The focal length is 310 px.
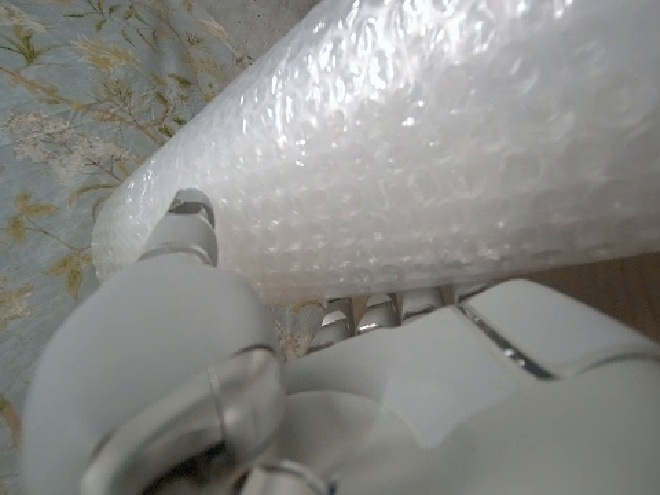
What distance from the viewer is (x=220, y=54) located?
827 millimetres

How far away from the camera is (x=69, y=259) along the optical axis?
376 mm

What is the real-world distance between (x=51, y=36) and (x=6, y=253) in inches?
16.59

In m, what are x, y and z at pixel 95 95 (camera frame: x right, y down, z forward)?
(-0.396, -0.235, 0.518)

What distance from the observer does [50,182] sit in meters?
0.405

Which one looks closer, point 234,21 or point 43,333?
point 43,333

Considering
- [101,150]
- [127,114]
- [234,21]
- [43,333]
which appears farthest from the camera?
[234,21]

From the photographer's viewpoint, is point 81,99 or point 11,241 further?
point 81,99

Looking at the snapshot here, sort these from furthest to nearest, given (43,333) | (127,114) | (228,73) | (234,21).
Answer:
(234,21) > (228,73) > (127,114) > (43,333)

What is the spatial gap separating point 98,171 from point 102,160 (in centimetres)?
2.3

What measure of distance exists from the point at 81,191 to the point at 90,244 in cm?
7.8

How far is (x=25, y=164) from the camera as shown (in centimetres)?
39.9

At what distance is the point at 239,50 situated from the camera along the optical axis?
0.895 meters

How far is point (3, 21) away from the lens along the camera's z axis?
517 millimetres

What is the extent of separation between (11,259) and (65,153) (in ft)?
0.546

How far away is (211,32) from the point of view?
0.855 m

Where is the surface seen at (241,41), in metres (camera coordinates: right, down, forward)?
(-0.267, -0.568, 0.934)

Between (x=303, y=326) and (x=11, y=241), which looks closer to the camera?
(x=11, y=241)

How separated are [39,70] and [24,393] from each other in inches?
18.20

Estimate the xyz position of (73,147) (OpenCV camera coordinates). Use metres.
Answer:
(-0.376, -0.134, 0.448)

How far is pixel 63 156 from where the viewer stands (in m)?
0.434

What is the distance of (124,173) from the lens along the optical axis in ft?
1.553

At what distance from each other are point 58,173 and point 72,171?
0.016 m
